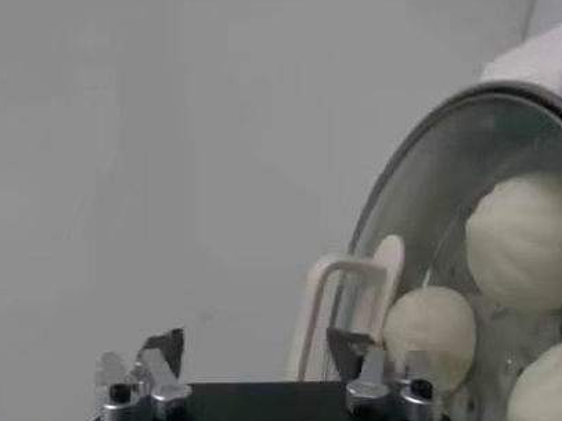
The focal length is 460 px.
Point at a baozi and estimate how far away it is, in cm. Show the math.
Pixel: (537, 222)
Endpoints: (536, 173), (536, 312)
Span in pixels = 312 - 173 = 139 px
Actual span ≈ 7.5 cm
Depth = focal length · actual span / span in pixels = 460 · 7.5 / 139 = 24.8 cm
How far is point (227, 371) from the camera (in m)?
0.576
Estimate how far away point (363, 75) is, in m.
0.559
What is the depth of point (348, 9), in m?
0.552
